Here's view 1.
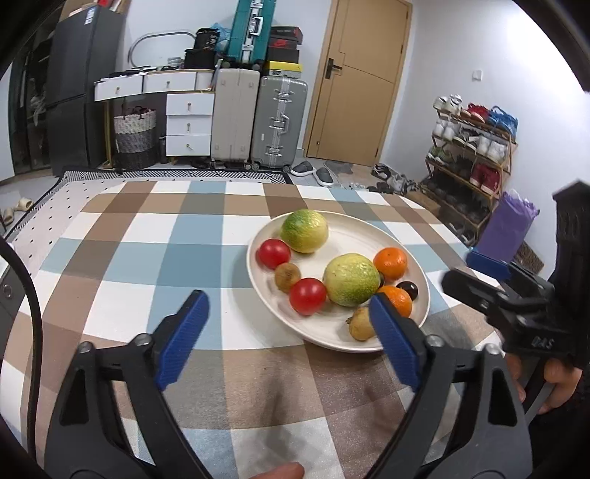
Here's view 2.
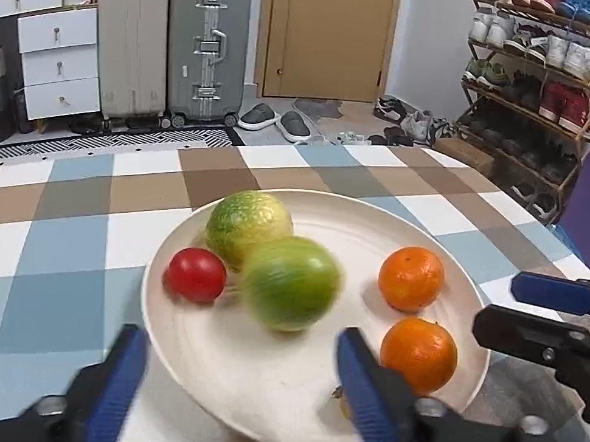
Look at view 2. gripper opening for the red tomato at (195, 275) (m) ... 0.03
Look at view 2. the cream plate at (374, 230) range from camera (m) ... 0.27
